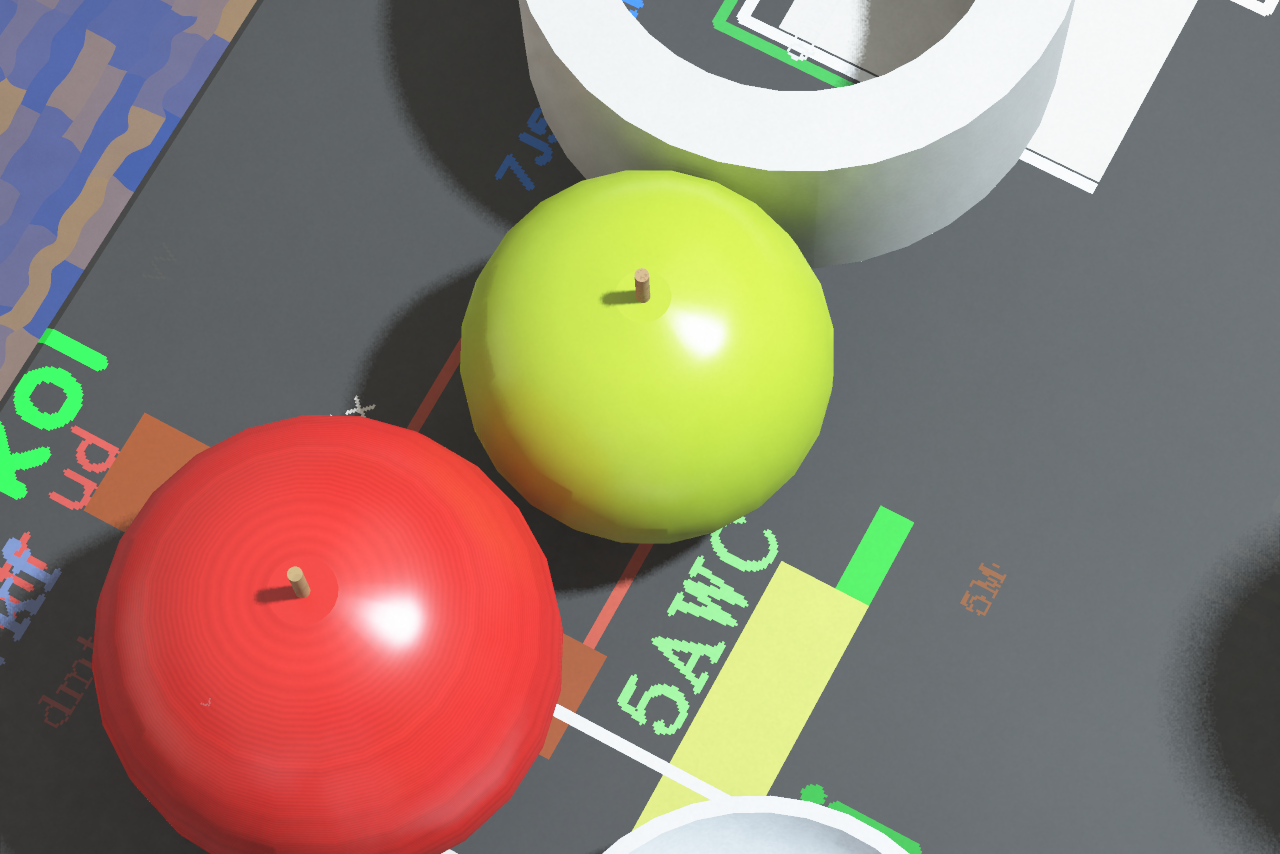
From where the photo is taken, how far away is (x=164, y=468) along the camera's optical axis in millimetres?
612

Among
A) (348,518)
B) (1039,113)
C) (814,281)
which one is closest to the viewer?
(348,518)

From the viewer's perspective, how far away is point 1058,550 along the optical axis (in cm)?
60.2

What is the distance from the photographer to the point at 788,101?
58.0 cm

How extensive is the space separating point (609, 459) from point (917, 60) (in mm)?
95

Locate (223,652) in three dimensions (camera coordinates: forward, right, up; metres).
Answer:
(0.524, -0.068, -0.037)

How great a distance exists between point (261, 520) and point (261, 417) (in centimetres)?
8.6

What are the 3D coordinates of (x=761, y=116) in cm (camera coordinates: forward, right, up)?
(58.0, 2.2, 5.6)

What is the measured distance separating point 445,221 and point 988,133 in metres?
0.11

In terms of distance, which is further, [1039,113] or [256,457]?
[1039,113]

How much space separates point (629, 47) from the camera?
585 millimetres

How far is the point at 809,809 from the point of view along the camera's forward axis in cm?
56.5

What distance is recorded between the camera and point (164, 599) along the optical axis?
0.53 m

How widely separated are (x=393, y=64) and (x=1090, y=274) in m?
0.14

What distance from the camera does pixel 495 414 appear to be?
0.57m

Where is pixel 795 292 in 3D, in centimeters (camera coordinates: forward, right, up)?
(56.5, 2.7, 2.4)

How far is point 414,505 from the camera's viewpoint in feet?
1.76

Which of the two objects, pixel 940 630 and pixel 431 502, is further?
pixel 940 630

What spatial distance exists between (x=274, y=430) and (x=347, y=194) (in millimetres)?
92

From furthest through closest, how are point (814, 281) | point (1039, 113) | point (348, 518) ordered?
point (1039, 113)
point (814, 281)
point (348, 518)

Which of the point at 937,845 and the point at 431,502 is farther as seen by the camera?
the point at 937,845

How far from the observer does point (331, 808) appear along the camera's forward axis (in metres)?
0.53

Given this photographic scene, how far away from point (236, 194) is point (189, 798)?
5.64 inches
